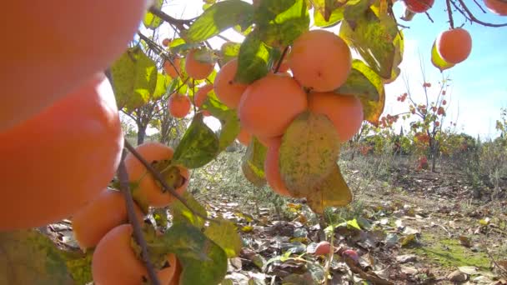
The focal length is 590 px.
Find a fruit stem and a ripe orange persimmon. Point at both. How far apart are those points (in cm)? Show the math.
Fruit stem: at (163, 181), depth: about 61.3 cm
Ripe orange persimmon: at (101, 217), depth: about 59.2 cm
Gap across the image: about 6.8 cm
Depth gap = 61.3 - 59.2 = 2.1 cm
Total distance = sqrt(gap across the image^2 + depth gap^2) = sqrt(6.8^2 + 2.1^2) = 7.1 cm
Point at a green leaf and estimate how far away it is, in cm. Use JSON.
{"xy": [308, 152], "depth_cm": 51.8}
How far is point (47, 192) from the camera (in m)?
0.350
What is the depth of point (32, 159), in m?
0.342
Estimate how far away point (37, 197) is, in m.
0.350
